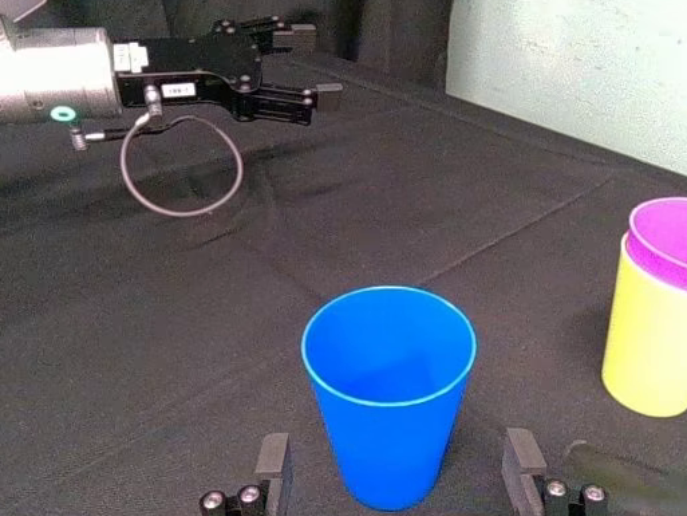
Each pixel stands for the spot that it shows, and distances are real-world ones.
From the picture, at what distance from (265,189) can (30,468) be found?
0.29 metres

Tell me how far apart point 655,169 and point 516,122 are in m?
0.16

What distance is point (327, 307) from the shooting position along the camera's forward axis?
0.21 metres

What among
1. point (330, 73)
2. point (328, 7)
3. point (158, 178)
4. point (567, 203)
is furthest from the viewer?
point (328, 7)

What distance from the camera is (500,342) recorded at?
0.993ft

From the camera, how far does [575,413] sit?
0.26 meters

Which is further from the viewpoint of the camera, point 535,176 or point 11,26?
point 535,176

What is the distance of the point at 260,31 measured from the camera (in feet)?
1.35

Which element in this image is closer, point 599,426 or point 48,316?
point 599,426

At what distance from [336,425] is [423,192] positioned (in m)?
0.30

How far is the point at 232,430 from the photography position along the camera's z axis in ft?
0.86

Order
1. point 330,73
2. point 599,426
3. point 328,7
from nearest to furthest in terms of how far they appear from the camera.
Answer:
1. point 599,426
2. point 330,73
3. point 328,7

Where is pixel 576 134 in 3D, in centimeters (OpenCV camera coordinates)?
(36.9, -19.5, 82.6)

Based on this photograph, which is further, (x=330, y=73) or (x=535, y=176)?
(x=330, y=73)

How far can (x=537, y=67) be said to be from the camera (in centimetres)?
84.6

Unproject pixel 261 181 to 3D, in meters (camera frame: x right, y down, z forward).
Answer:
(-0.074, -0.069, 0.490)

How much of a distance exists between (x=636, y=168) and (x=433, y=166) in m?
0.18

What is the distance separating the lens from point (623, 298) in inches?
9.27

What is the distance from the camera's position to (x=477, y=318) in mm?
320

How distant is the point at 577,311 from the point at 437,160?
0.769 ft

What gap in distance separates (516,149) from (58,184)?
0.44 meters

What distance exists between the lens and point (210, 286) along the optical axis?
0.36 m

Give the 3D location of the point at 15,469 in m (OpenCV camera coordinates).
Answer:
(-0.157, 0.101, 0.252)
